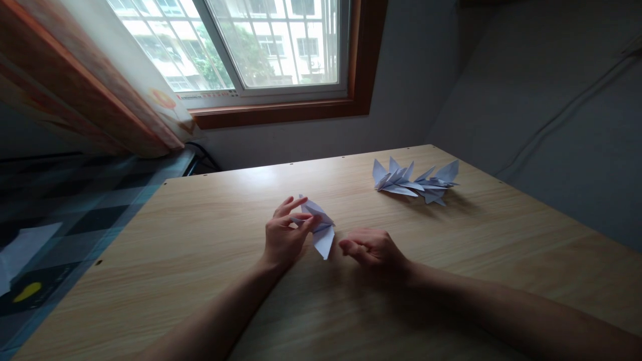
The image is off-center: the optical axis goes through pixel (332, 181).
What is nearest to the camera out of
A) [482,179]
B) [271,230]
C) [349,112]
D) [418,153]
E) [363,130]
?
[271,230]

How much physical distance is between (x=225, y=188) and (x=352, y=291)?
16.41 inches

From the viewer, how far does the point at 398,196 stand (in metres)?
0.40

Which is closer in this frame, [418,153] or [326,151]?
[418,153]

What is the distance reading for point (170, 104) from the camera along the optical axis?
680mm

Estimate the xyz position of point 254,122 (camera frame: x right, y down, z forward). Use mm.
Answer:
(-421, -425, 870)

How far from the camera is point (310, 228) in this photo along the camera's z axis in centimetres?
26.6

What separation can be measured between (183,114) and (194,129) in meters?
0.08

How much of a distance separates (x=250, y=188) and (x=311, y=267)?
0.984ft

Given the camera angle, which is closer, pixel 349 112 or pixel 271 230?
pixel 271 230

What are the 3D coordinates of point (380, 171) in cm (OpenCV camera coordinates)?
(12.2, -3.2, 40.9)

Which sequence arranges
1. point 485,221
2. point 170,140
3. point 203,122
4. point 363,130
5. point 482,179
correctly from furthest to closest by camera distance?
point 363,130
point 203,122
point 170,140
point 482,179
point 485,221

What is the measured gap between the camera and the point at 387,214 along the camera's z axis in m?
0.35

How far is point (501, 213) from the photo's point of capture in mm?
345

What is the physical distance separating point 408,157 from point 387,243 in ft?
1.49

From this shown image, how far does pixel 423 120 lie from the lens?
3.526ft

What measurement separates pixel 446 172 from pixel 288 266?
414 millimetres

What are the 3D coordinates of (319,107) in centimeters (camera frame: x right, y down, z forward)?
(-7.0, -53.6, 87.3)

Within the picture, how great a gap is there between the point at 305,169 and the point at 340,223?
0.844 feet

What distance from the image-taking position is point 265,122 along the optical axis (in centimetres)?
87.7

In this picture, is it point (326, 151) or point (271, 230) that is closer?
point (271, 230)

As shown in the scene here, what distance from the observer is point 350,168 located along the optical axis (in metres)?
0.50

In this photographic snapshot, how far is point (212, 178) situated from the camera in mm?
465
